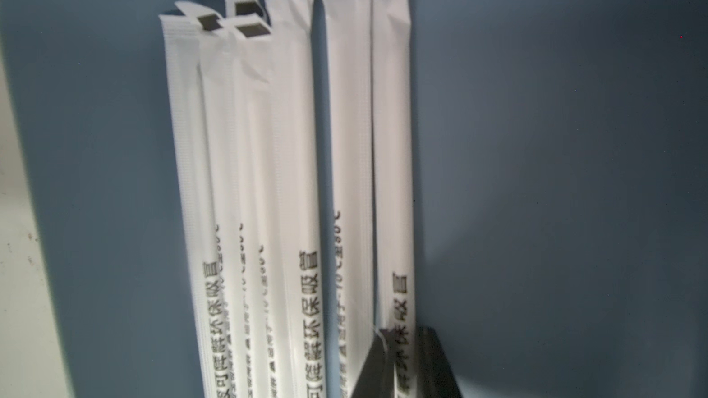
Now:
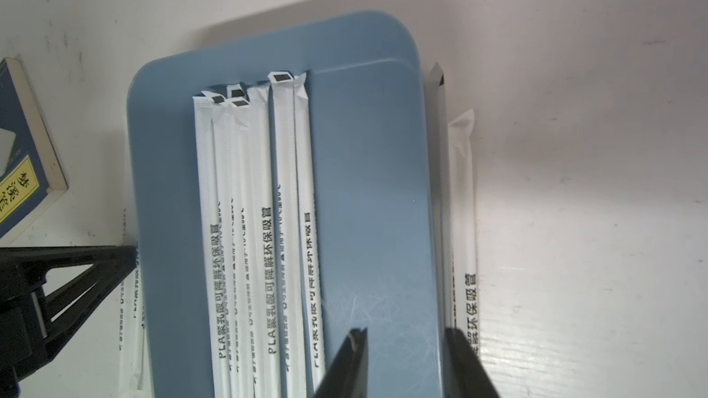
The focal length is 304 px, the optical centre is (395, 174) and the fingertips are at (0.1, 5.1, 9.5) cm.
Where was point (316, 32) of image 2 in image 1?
out of view
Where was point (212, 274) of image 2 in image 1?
[209, 344]
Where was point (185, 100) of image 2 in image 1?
[146, 20]
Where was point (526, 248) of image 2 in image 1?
out of view
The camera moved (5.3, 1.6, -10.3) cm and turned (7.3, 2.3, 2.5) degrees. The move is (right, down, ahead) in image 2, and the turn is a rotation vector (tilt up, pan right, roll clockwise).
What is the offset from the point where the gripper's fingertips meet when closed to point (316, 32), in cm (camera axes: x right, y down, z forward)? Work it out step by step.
Match in image 1: out of view, so can't triangulate
Depth by eye ≈ 15.0 cm
Right of the camera ≈ -3.9 cm
Down from the camera ≈ -6.5 cm
From the fingertips = (right, down, depth) - fingertips = (-3.9, -6.5, 15.0) - (0.1, 5.1, 9.5) = (-4.0, -11.6, 5.5) cm
Would closing now pinch that exact spot? no
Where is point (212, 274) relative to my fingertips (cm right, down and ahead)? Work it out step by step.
Match in image 1: (209, 344)
Lens distortion: small
Corrected for the turn = (209, 344) rotated by (-7.3, -2.3, -2.5) degrees = (183, 414)
Parallax in y = 414 - 274 = 140 px
Pixels from centre = 414 - 174 = 240 px
Depth = (focal length × move down - pixels from centre × move ahead) / parallax = (304 × 1.6 - 240 × (-10.3)) / 140 = (486.4 - (-2472)) / 140 = 2958.4 / 140 = 21.1 cm
Right of the camera ≈ -12.7 cm
Down from the camera ≈ 6.5 cm
From the fingertips = (right, down, depth) - fingertips = (-12.7, 6.5, 21.1) - (0.1, 5.1, 9.5) = (-12.8, 1.4, 11.6) cm
Would closing now pinch that exact spot? no
